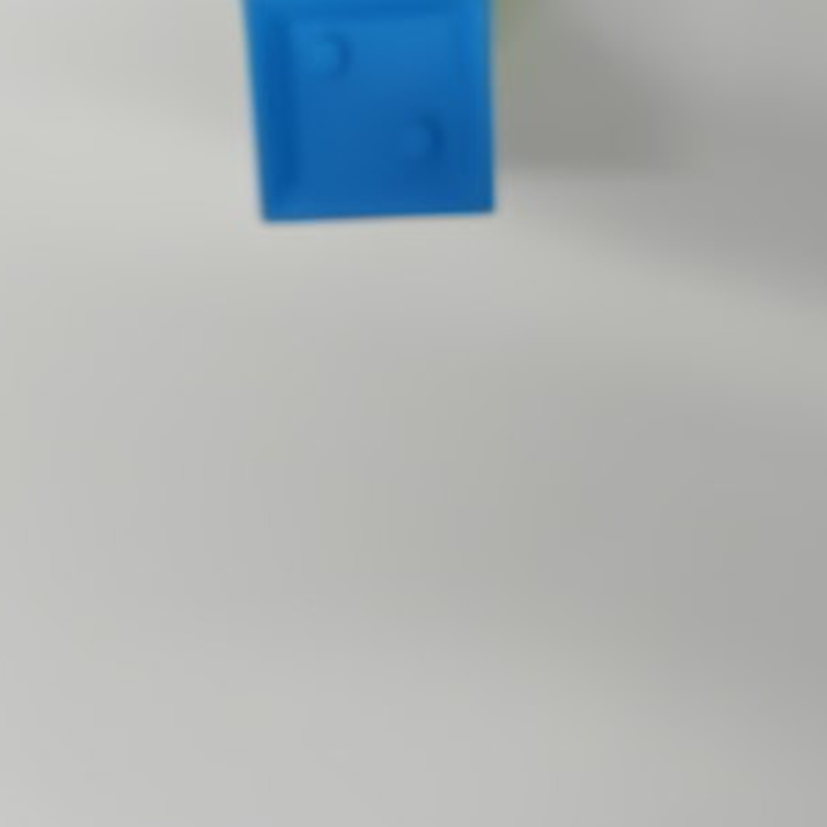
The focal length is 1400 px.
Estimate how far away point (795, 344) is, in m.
0.44
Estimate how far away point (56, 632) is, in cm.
47.3
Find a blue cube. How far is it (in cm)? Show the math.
Pixel: (369, 40)
Edges: (254, 89), (489, 79)
Size in the image = √((489 - 254)² + (89 - 79)²) = 235 px
Physical size ≈ 5.2 cm
Depth = focal length · physical size / size in the image = 1400 · 5.2 / 235 = 31.0 cm
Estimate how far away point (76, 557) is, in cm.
46.4
